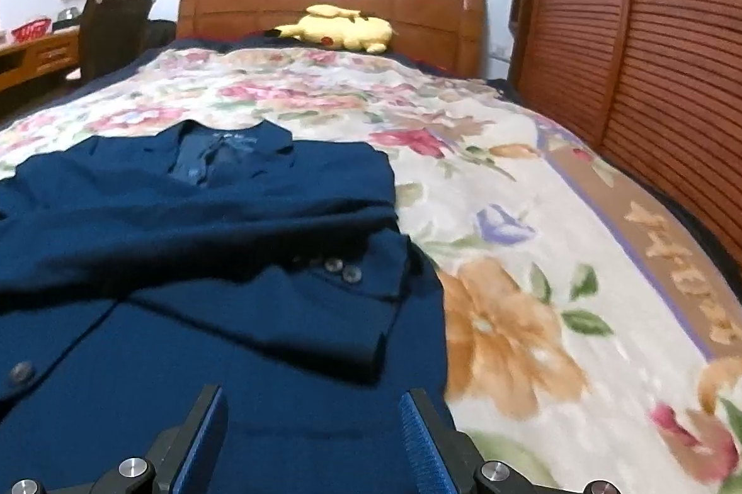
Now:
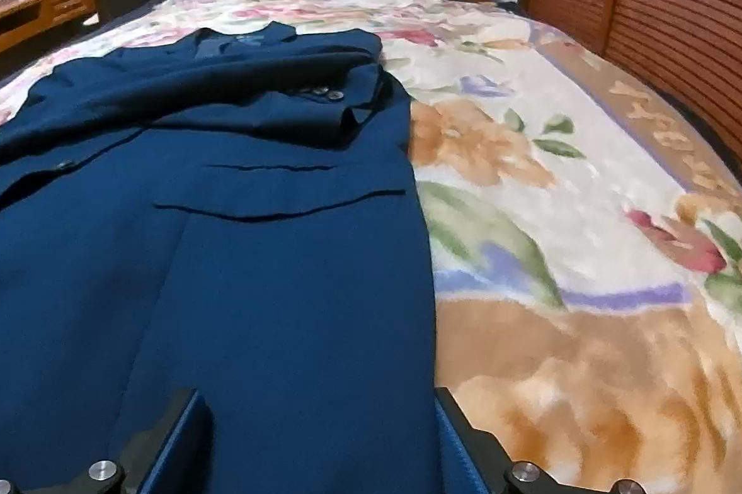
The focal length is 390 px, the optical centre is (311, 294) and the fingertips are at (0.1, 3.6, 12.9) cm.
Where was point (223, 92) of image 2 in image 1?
[215, 261]
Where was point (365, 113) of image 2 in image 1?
[391, 312]
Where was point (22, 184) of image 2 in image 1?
out of view
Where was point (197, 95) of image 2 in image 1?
[183, 267]
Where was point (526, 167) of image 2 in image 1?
[559, 367]
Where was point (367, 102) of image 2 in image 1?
[394, 295]
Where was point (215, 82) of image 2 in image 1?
[207, 253]
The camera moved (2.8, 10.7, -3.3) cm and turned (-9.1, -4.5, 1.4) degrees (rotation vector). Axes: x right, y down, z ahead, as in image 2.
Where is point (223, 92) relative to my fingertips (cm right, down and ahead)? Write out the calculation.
Match in image 1: (215, 261)
Lens distortion: too large to triangulate
Estimated depth ≈ 27.9 cm
Right of the camera ≈ -7.1 cm
Down from the camera ≈ -16.3 cm
From the fingertips = (right, down, depth) - fingertips = (-7.1, -16.3, 27.9) - (0.1, 3.6, 12.9) = (-7.2, -19.9, 15.0) cm
Between the fingers? no
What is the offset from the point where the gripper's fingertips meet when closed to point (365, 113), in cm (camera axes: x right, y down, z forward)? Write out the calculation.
Match in image 1: (391, 312)
Lens distortion: too large to triangulate
Estimated depth ≈ 26.5 cm
Right of the camera ≈ 4.0 cm
Down from the camera ≈ -13.4 cm
From the fingertips = (right, down, depth) - fingertips = (4.0, -13.4, 26.5) - (0.1, 3.6, 12.9) = (3.9, -17.0, 13.6) cm
Between the fingers? no
